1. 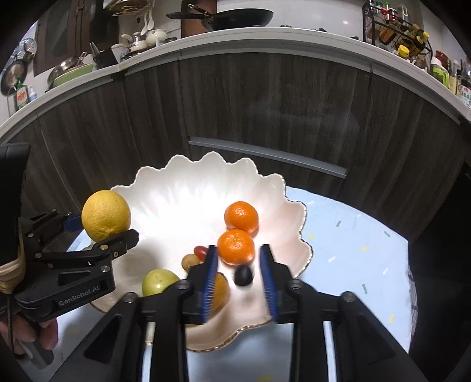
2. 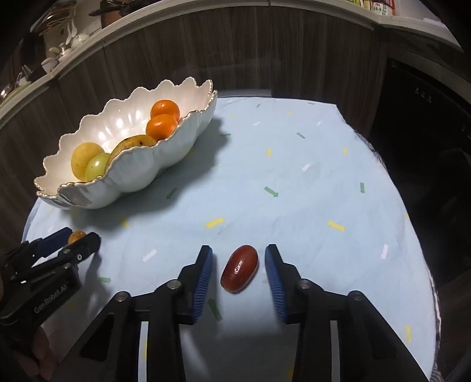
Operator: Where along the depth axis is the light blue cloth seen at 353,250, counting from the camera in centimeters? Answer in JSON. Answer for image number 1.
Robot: {"result_cm": 22.5}
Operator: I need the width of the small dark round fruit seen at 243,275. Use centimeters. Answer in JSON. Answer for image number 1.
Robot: {"result_cm": 2.1}
